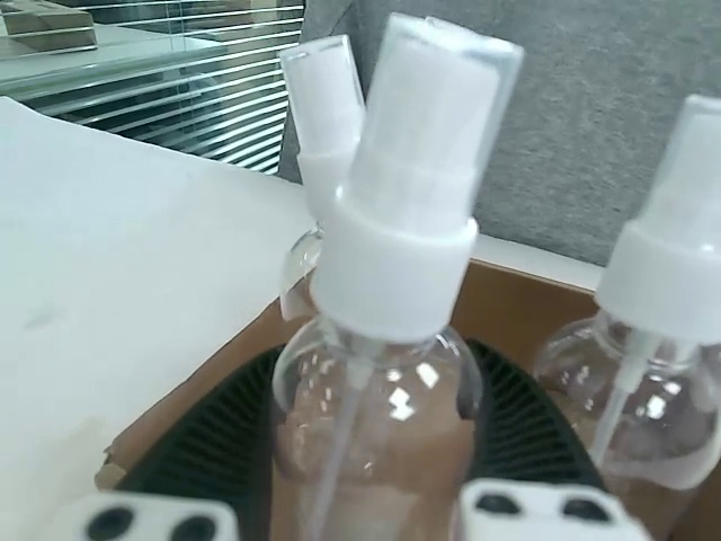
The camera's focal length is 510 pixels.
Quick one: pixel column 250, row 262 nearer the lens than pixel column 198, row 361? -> nope
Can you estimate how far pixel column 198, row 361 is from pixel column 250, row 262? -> 86 mm
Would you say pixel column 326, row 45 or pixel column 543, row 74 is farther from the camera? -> pixel column 543, row 74
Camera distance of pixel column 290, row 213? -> 367 mm
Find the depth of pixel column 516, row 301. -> 221 mm
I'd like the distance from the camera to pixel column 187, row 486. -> 82 mm
